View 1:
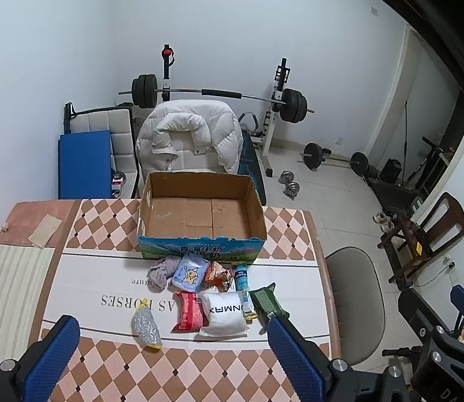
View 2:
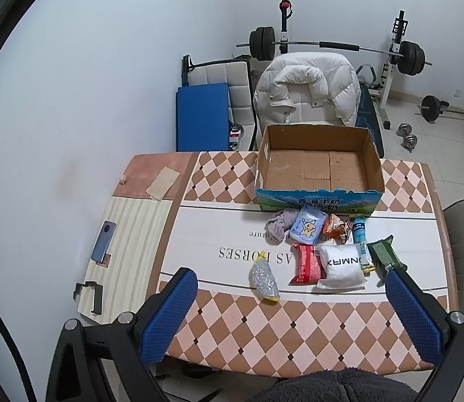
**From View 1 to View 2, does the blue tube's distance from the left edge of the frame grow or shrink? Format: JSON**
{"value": "grow"}

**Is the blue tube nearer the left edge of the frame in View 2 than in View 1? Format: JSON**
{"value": "no"}

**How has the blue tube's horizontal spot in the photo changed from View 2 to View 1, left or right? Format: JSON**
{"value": "left"}

